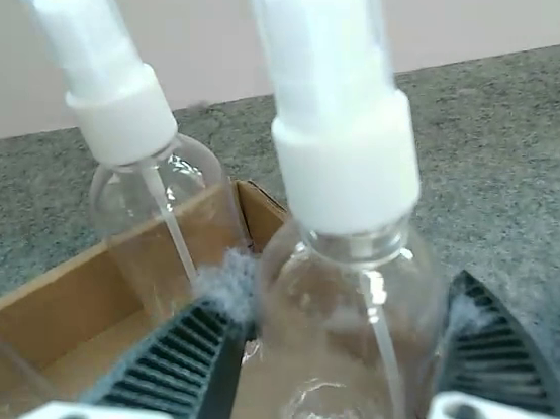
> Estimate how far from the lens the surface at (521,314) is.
Estimated at 0.18 m.
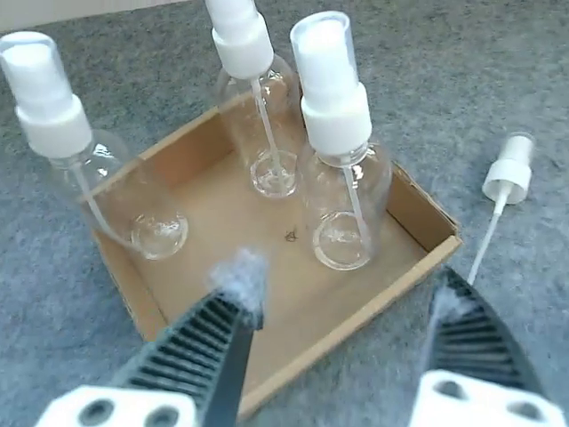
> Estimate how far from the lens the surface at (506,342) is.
Estimated at 0.09 m.
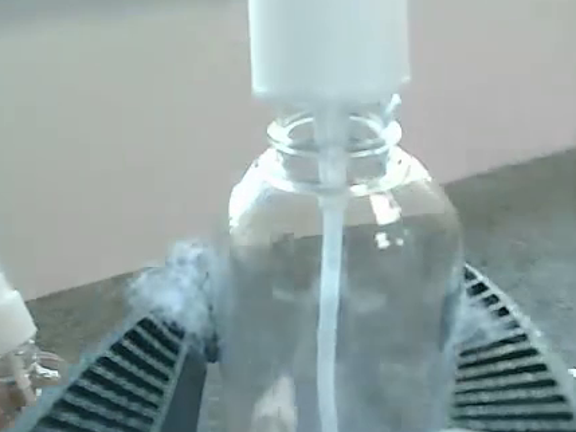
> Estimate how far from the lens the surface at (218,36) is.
Estimated at 0.46 m.
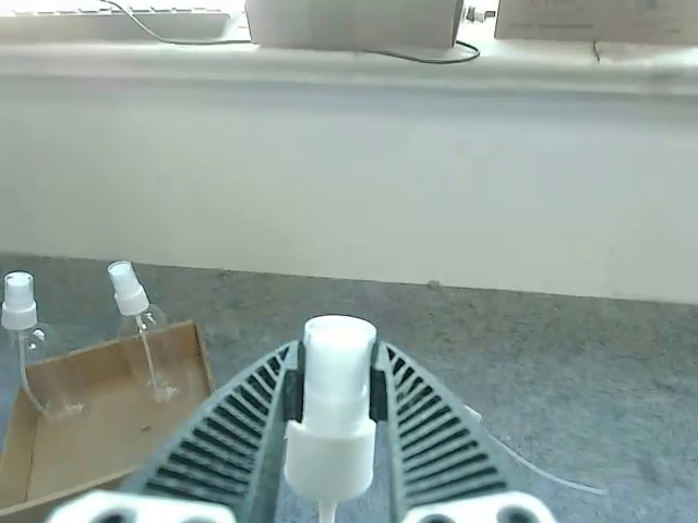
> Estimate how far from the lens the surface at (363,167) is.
Estimated at 0.52 m.
